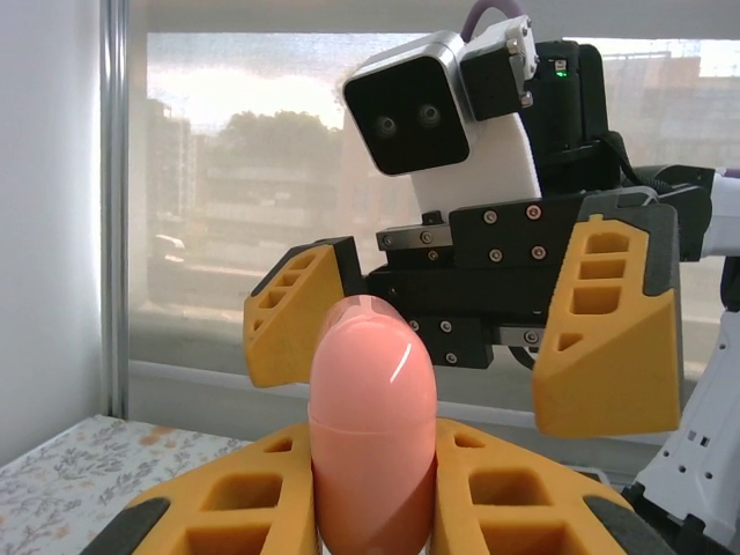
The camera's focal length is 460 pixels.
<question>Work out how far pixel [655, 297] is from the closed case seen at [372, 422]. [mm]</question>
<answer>About 73 mm</answer>
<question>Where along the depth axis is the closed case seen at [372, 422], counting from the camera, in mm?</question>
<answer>About 67 mm</answer>
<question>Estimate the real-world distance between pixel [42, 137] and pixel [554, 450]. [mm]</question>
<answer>About 933 mm</answer>
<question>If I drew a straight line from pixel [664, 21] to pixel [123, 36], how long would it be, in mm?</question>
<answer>About 839 mm</answer>
